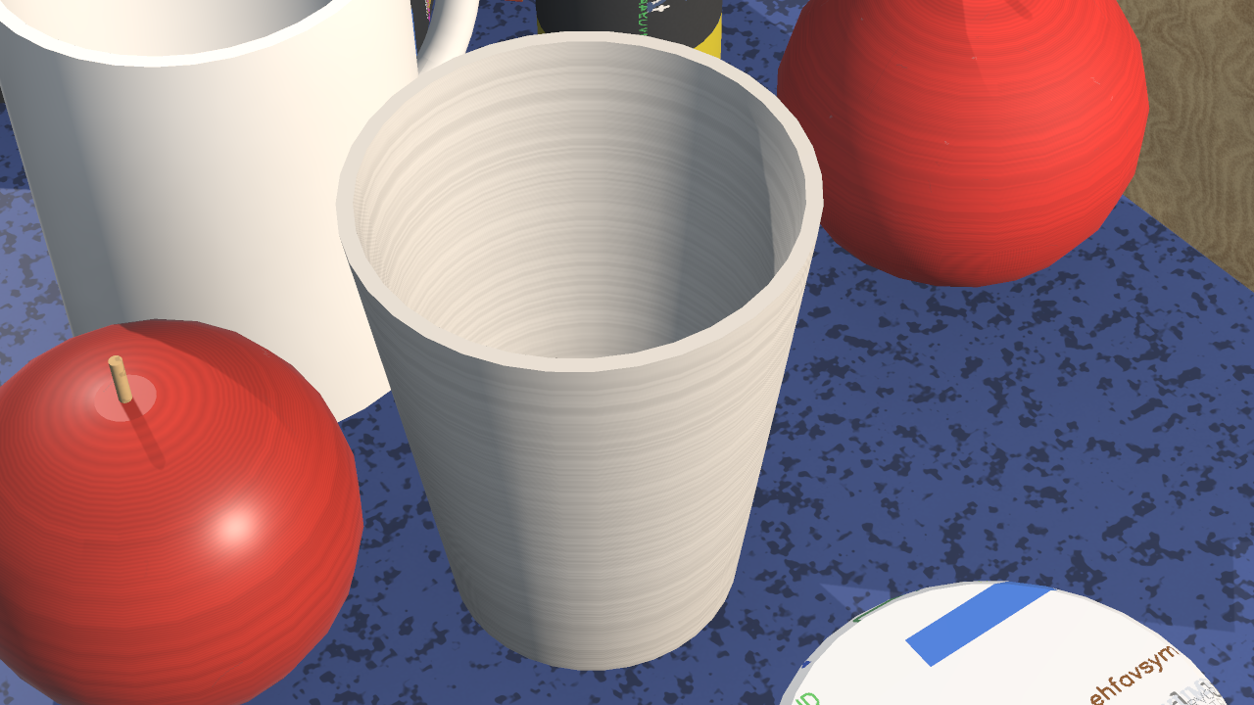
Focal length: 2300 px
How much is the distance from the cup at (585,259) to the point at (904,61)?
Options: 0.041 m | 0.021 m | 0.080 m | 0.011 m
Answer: 0.080 m
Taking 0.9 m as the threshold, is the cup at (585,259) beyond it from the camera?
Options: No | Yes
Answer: No
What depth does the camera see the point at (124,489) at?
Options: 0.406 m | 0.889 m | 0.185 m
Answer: 0.406 m
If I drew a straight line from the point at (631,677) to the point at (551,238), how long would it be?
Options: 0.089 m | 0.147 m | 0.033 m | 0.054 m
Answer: 0.089 m
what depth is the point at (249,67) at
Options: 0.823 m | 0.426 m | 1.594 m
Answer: 0.426 m
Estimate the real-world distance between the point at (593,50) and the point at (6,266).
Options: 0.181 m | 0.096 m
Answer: 0.181 m
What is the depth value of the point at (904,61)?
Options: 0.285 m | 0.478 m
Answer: 0.478 m
